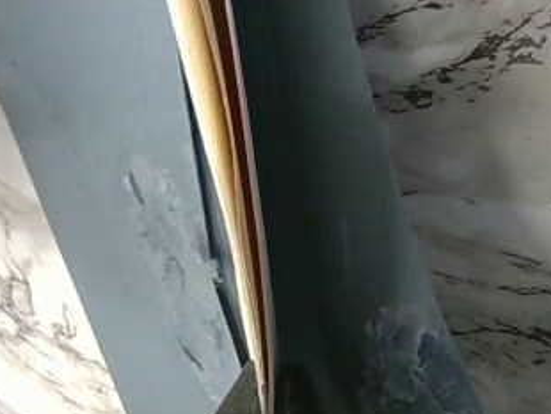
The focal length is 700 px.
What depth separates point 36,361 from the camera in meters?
0.310

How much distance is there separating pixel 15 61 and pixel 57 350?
140 millimetres

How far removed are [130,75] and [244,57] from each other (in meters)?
0.044

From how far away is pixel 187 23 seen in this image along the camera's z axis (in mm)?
101

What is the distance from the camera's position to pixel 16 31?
0.177 meters

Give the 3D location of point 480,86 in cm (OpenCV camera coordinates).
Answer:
(2.9, -1.7, 10.0)

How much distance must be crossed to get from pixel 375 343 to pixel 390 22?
57 millimetres

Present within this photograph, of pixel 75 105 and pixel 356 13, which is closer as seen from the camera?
pixel 356 13

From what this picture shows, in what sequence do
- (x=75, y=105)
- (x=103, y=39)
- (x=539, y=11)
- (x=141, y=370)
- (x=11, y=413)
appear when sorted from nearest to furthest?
(x=539, y=11)
(x=103, y=39)
(x=75, y=105)
(x=141, y=370)
(x=11, y=413)

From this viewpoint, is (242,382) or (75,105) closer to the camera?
(242,382)

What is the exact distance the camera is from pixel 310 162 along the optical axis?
12.1 cm

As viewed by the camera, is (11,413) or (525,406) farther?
(11,413)

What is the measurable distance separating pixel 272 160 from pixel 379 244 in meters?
0.024

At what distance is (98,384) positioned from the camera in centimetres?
27.1

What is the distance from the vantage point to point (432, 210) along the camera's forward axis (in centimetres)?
11.6

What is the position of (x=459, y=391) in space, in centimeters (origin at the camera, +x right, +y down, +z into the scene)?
(3.5, 3.5, 12.7)

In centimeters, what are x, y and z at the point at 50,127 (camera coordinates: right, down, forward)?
(-5.8, -2.0, 18.8)

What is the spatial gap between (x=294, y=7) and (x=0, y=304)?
0.240 m

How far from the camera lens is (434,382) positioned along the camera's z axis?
0.412 ft

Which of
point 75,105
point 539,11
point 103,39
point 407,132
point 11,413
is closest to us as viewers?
point 539,11

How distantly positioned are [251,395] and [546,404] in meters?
0.053

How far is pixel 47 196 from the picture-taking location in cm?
20.8

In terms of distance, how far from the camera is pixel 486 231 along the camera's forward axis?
4.37 inches
